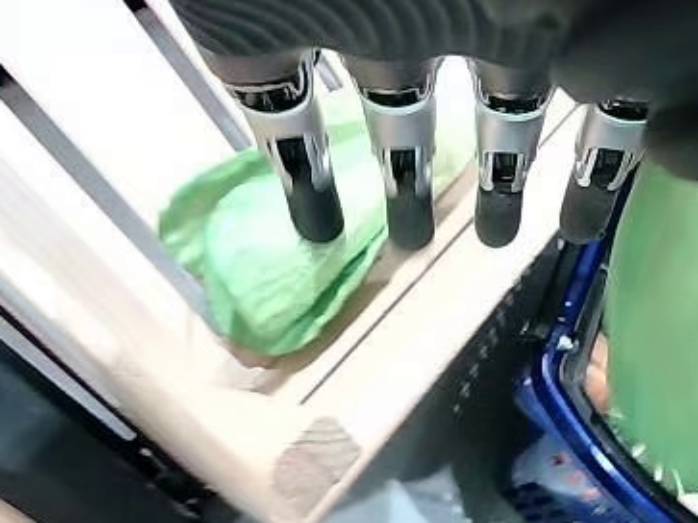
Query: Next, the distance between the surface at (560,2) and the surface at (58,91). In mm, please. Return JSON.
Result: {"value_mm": 353}
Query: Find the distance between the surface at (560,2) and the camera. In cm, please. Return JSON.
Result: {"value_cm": 6.6}
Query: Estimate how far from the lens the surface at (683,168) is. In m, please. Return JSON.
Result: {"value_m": 0.073}
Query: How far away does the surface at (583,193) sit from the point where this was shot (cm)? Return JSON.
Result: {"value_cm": 16.1}
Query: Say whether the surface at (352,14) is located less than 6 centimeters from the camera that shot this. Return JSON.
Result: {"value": false}
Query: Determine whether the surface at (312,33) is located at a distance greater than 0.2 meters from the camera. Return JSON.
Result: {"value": false}
